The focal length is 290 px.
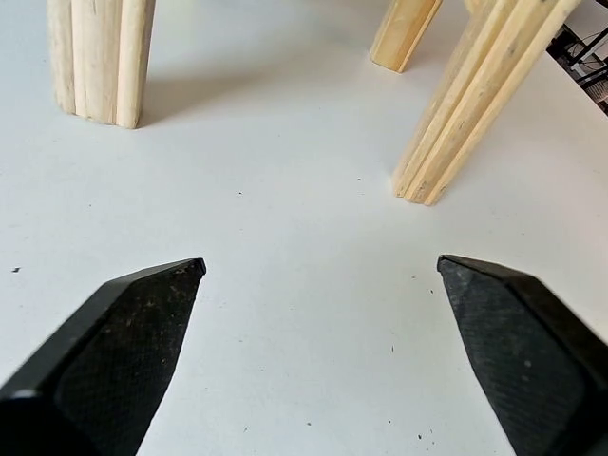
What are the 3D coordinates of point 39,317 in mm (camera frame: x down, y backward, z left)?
(27, -109, 104)

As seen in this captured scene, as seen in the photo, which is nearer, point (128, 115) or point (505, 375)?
point (505, 375)

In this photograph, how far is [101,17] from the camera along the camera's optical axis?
0.12 meters

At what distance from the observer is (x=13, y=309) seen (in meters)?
0.11

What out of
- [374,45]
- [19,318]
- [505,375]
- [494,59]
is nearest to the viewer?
[505,375]

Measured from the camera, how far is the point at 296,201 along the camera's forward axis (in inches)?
6.98

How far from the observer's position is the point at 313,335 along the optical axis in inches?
5.63

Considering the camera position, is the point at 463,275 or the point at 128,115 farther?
the point at 128,115

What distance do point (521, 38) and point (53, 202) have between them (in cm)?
23.4

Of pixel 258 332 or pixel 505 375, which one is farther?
pixel 258 332

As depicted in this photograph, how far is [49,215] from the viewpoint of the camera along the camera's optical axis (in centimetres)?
12.7

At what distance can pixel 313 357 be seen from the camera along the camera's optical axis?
13.9cm

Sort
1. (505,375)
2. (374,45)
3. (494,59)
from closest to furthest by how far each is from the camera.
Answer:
(505,375) → (494,59) → (374,45)

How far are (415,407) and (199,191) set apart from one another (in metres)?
0.16

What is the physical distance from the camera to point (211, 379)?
0.12 m

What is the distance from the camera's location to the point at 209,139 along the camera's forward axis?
17.5 cm

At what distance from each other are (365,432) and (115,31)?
0.21 metres

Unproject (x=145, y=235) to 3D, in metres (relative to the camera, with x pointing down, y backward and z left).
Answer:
(-0.005, -0.138, 0.080)

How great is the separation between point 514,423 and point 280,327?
97 millimetres

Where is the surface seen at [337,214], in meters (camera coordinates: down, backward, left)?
(-0.020, -0.183, -0.017)

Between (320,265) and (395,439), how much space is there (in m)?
0.09

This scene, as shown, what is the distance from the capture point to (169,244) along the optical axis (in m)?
0.14
